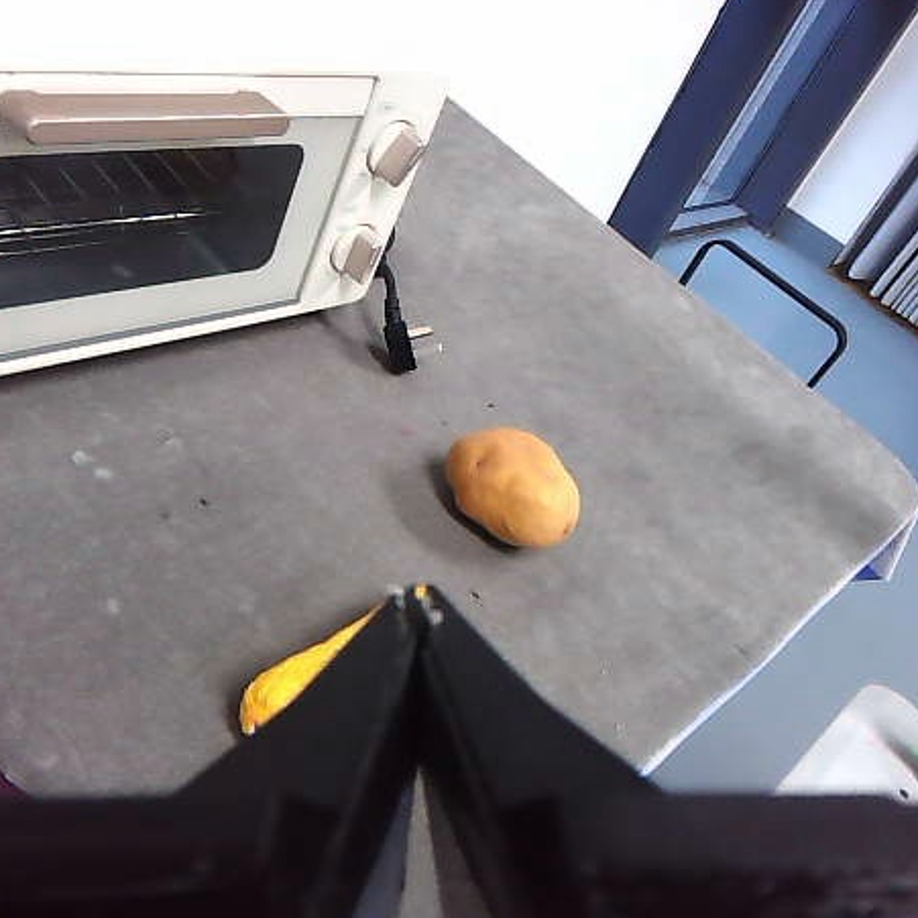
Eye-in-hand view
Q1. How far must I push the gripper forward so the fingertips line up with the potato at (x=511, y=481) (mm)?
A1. 395 mm

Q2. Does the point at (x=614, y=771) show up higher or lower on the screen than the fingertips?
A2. Lower

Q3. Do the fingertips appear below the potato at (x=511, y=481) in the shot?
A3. Yes

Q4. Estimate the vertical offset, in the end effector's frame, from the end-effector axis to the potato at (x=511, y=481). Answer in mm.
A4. Down 148 mm

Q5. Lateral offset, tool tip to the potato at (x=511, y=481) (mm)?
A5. Right 55 mm

